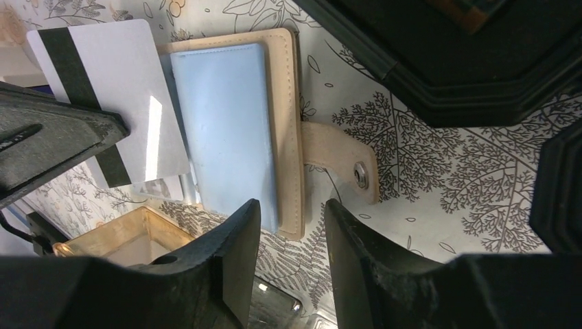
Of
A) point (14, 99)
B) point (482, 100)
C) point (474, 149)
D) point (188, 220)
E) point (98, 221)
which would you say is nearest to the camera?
point (482, 100)

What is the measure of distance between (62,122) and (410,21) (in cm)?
16.5

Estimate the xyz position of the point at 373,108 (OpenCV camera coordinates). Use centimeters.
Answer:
(3.3, -2.5, 12.4)

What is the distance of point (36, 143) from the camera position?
0.147 m

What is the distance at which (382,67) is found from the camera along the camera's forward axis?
67mm

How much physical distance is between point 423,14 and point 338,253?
2.87 inches

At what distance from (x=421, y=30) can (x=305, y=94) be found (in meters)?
0.079

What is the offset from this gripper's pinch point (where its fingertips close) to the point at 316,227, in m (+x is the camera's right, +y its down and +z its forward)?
(0.013, 0.015, 0.014)

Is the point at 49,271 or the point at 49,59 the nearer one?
the point at 49,271

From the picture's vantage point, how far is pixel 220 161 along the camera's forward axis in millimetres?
165

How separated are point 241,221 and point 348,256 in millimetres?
43

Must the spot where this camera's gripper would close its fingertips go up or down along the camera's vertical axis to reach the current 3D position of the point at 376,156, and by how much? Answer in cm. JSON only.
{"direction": "up", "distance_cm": 2.3}

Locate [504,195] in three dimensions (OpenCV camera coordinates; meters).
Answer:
(0.080, 0.010, 0.112)

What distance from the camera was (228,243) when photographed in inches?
3.44

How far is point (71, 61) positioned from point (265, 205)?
4.70 inches

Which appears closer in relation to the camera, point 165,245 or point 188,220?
point 188,220

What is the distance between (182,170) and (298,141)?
8.0cm

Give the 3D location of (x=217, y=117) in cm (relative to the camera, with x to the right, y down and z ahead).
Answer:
(-3.9, -2.6, 15.4)

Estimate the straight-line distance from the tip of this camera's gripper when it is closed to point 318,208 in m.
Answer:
0.017

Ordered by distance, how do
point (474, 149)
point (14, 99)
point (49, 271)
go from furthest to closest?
point (14, 99) → point (474, 149) → point (49, 271)

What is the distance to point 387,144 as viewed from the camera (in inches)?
4.99

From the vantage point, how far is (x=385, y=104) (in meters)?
0.121

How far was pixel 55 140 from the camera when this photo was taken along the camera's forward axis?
0.491ft

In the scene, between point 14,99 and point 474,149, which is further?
point 14,99

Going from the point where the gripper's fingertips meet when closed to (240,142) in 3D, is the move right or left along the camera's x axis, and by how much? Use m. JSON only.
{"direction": "left", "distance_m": 0.026}

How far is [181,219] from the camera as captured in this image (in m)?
0.226

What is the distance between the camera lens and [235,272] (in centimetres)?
8.5
